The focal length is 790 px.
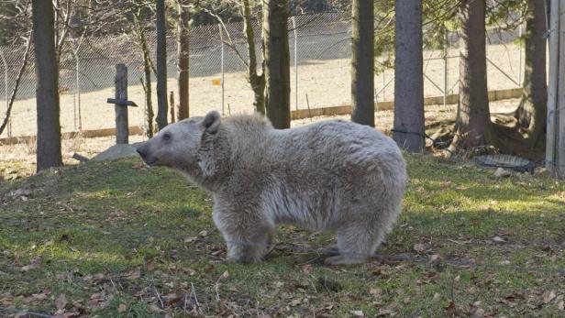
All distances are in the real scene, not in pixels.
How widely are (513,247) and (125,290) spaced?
3952 millimetres

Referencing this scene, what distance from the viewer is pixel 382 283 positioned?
7184 mm

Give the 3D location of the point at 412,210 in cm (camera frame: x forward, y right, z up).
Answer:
(970, 158, -63)

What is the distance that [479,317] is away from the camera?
247 inches

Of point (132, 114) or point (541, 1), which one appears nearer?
point (541, 1)

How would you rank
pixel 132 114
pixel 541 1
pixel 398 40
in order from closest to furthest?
pixel 398 40
pixel 541 1
pixel 132 114

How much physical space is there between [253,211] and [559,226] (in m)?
3.49

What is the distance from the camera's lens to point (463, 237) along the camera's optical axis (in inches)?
339

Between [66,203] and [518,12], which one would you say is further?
[518,12]

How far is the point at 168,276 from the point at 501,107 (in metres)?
23.0

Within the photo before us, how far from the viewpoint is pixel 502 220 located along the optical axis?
9039 millimetres

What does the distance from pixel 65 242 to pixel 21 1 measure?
16.6 metres

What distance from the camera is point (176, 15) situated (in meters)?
25.6

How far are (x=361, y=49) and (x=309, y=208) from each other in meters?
8.48

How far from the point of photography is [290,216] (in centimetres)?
798

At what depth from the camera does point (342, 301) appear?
6.77m

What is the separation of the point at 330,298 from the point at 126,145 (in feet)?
30.6

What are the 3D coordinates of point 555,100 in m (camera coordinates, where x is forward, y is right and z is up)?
(12.66, 4.35, 0.94)

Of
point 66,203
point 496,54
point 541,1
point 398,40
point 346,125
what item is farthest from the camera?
point 496,54

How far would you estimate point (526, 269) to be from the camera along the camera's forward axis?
22.2 feet

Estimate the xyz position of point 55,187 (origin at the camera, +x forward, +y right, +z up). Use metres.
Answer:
(12.24, -3.50, -0.44)

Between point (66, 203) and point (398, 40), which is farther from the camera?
point (398, 40)

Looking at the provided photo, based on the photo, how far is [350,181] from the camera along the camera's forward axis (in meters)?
7.64
